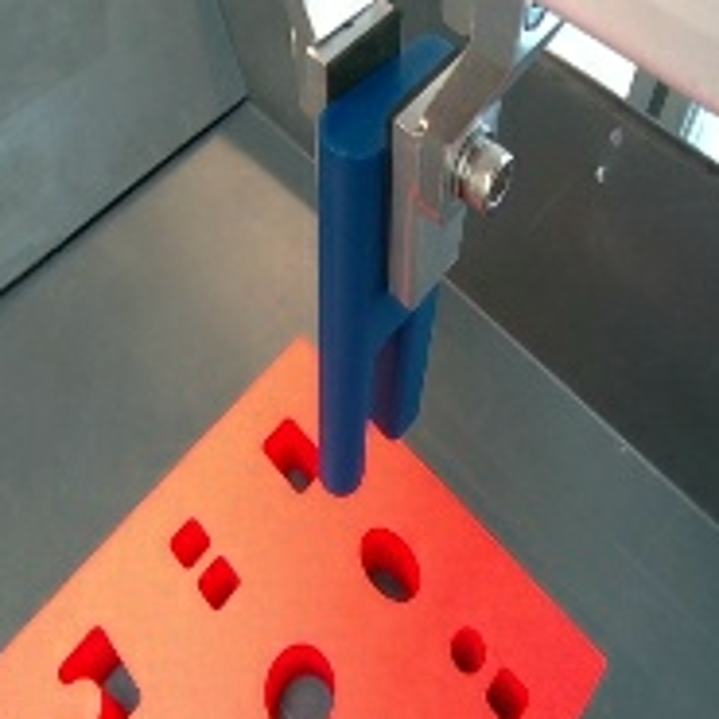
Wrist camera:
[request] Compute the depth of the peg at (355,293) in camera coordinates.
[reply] approx. 13.6 centimeters
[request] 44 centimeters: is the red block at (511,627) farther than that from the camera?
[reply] nope
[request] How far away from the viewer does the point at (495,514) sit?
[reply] approx. 39.9 centimeters
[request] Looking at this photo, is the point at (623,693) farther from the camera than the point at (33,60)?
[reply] nope
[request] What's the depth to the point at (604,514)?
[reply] approx. 40.2 centimeters
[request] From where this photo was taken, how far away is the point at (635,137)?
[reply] approx. 35.4 centimeters
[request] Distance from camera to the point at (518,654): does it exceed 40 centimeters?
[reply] nope
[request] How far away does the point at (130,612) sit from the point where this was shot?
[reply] approx. 31.7 centimeters
